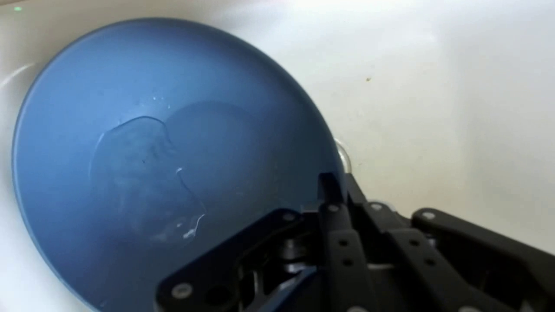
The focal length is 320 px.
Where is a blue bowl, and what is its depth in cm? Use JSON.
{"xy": [174, 140], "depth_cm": 20.3}
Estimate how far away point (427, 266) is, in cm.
8.7
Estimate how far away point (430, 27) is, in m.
0.461
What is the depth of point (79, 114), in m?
0.175
